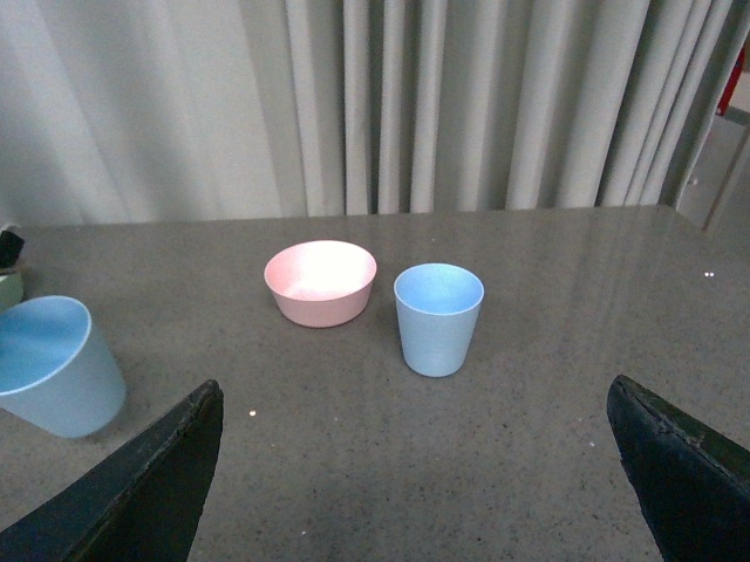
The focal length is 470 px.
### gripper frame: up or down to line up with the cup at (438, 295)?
down

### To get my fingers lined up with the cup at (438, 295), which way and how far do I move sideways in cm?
right: 5.2 cm

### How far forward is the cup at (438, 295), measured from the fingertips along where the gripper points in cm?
around 30.7 cm

